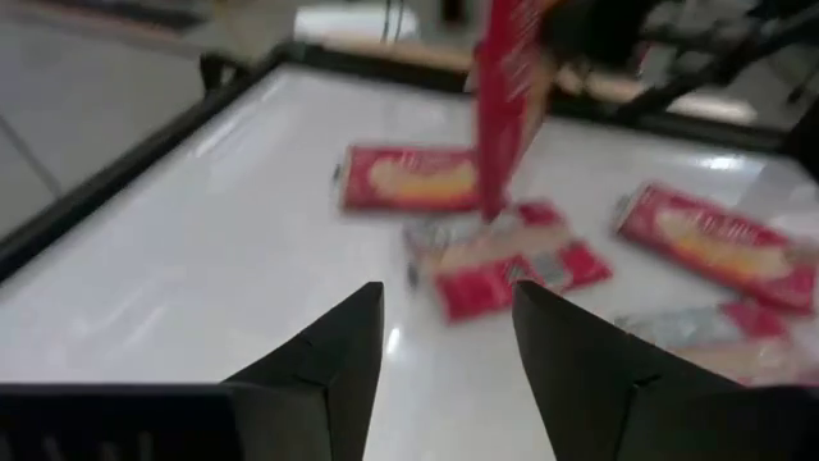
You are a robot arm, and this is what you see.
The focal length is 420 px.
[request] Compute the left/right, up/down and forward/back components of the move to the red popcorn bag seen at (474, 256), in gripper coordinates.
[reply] 4.0 centimetres right, 8.1 centimetres down, 22.5 centimetres forward
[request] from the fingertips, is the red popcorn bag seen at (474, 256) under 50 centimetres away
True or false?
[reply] true
